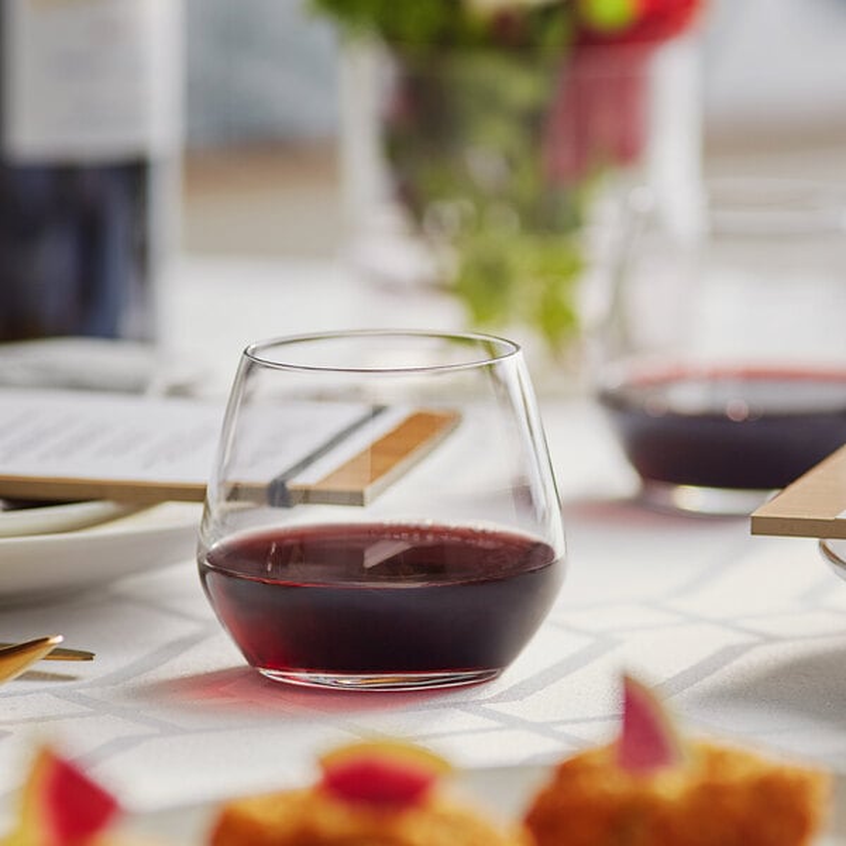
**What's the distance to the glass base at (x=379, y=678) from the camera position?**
about 70.6 centimeters

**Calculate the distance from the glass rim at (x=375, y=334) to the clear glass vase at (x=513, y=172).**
about 41.4 centimeters

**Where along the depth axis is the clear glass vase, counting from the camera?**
about 114.4 centimeters

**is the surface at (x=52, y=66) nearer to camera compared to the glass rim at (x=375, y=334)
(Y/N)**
N

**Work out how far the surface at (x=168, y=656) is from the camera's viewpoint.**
about 75.4 centimeters

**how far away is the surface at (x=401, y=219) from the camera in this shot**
about 117.2 centimeters

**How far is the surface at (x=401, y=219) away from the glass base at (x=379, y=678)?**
about 49.2 centimeters

